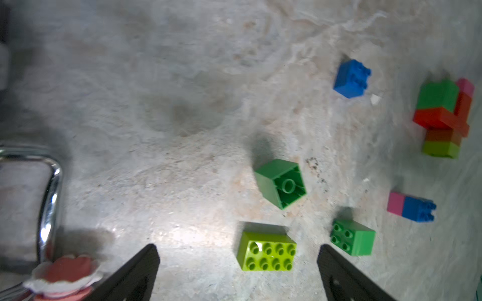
[request] With the blue brick at (350, 83) held fixed, is a leftward move what the gripper needs to line up with it? True or false?
[reply] False.
[request] Which way sideways should the pink brick at (397, 198) move so that it sits halfway across the photo horizontally?
[reply] Left.
[request] To bring the green brick at (266, 252) over to the pink brick at (397, 198), does the robot need to move it down or up in the image?
[reply] Up.
[request] With respect to the pink brick at (397, 198), does the blue brick at (350, 83) appear down or up in the frame?
[reply] Up.
[request] On the image's horizontal axis, does the green brick at (266, 252) fall left or right of the blue brick at (350, 83)?
[reply] Left.
